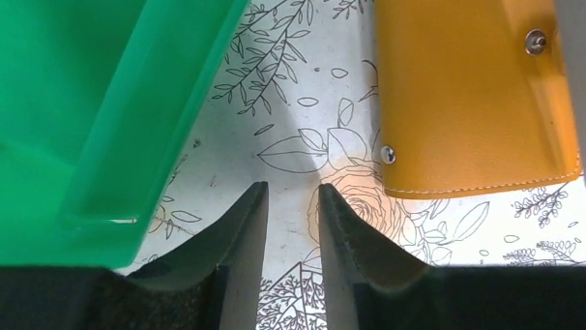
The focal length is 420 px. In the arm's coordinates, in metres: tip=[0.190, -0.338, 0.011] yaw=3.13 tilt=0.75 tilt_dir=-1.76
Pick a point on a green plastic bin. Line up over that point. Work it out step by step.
Green plastic bin: at (68, 3)
Going straight down, the gripper lands at: (291, 186)
Gap right in the image ≈ -0.074 m
Gap up in the image ≈ 0.064 m
Image right, in the arm's axes = (cos(yaw), sin(yaw)) = (cos(3.13), sin(3.13)) = (-1.000, 0.012)
Image up, in the arm's axes = (-sin(yaw), cos(yaw)) = (-0.012, -1.000)
Move = gap right × image right + gap up × image up = -0.074 × (-1.000, 0.012) + 0.064 × (-0.012, -1.000) = (0.073, -0.065) m
Goal = tip + move = (0.190, -0.338) + (0.073, -0.065) = (0.263, -0.403) m
Distance to move = √(0.073² + (-0.065)²) = 0.098 m
Lined up to begin with (within 0.02 m)? 0.098 ≥ 0.02, so no
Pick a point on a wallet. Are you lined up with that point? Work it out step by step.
Wallet: at (478, 132)
Going straight down, the gripper lands at: (291, 186)
Gap right in the image ≈ 0.063 m
Gap up in the image ≈ 0.023 m
Image right, in the arm's axes = (cos(yaw), sin(yaw)) = (cos(3.13), sin(3.13)) = (-1.000, 0.012)
Image up, in the arm's axes = (-sin(yaw), cos(yaw)) = (-0.012, -1.000)
Move = gap right × image right + gap up × image up = 0.063 × (-1.000, 0.012) + 0.023 × (-0.012, -1.000) = (-0.063, -0.022) m
Goal = tip + move = (0.190, -0.338) + (-0.063, -0.022) = (0.127, -0.360) m
Distance to move = √((-0.063)² + (-0.022)²) = 0.067 m
Lined up (within 0.02 m)? 0.067 ≥ 0.02, so no
